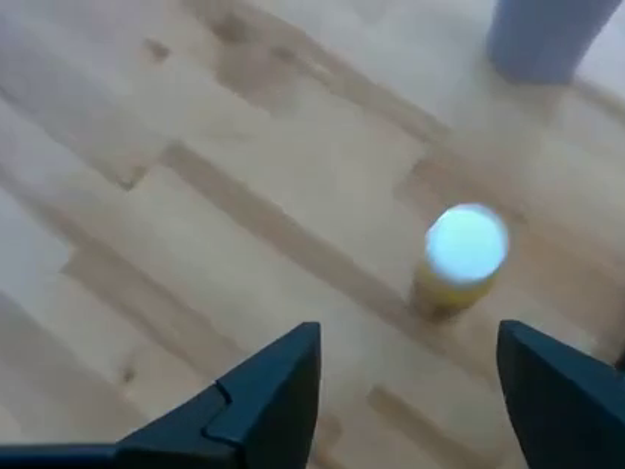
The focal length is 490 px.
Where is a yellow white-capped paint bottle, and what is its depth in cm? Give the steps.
Location: (468, 236)
Edge pixels: (425, 246), (493, 279)
Apparent size = sqrt((493 - 425)^2 + (279 - 246)^2) = 76 px
True size ≈ 2.6 cm
Depth = focal length * true size / apparent size = 490 * 2.6 / 76 = 16.8 cm
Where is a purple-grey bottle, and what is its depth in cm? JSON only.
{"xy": [544, 30], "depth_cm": 24.6}
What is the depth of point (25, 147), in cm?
29.5
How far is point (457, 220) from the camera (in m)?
0.17
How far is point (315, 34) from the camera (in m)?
0.31
